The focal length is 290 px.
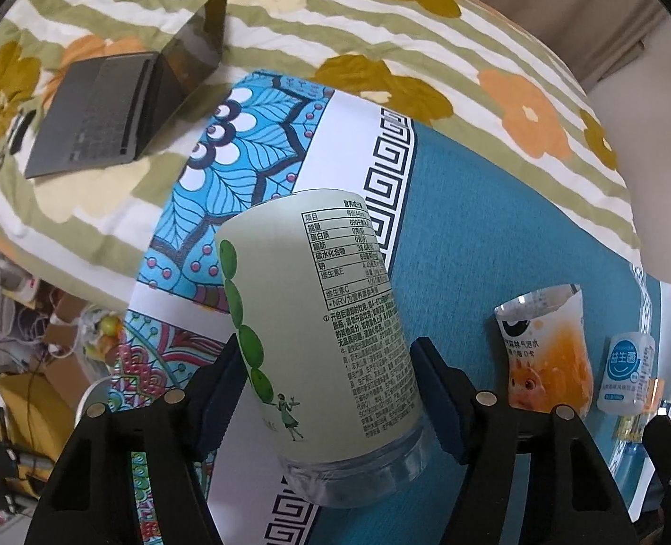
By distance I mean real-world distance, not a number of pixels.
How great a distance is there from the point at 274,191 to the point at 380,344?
105 millimetres

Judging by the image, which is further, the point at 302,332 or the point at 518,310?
the point at 518,310

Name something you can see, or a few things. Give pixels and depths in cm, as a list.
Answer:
- open grey laptop (112, 113): 31.5 cm
- teal cloth (500, 241): 18.1 cm
- pale green cup (320, 335): 8.1 cm

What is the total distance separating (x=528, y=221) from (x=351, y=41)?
0.478m

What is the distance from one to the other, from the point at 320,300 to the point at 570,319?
13.4cm

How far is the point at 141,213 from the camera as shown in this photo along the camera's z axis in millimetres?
319

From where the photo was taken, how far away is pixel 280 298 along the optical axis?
0.082 metres

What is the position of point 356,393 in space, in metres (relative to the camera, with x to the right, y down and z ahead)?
(0.006, 0.035, 0.080)

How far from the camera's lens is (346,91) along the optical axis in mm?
393

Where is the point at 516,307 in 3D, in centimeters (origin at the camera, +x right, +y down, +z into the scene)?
(10.7, 2.1, 14.8)

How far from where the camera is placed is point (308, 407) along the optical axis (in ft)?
0.262

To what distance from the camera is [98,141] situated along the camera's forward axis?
0.975 ft

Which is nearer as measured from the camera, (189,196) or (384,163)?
(189,196)

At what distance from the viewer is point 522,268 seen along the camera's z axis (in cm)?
18.1

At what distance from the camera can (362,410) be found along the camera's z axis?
80 millimetres

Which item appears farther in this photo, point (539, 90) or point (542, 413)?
point (539, 90)

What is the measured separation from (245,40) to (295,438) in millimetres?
578

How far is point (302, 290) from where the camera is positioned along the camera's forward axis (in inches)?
3.21
